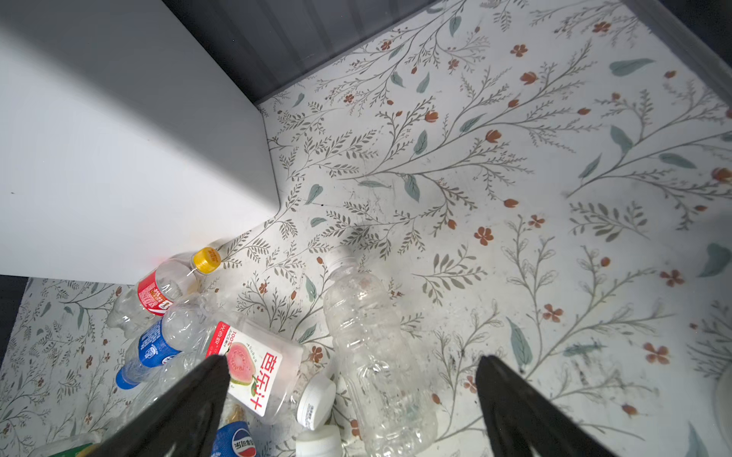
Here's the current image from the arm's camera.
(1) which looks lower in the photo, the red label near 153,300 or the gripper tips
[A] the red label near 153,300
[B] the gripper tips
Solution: [B]
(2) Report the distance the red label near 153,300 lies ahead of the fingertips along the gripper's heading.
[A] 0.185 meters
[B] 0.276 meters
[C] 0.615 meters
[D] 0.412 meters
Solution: [A]
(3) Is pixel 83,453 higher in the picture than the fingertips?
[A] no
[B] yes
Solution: [A]
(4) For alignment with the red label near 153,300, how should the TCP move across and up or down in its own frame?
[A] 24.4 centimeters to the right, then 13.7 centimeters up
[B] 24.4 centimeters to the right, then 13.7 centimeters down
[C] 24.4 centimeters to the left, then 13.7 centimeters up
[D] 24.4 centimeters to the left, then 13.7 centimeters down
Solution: [D]
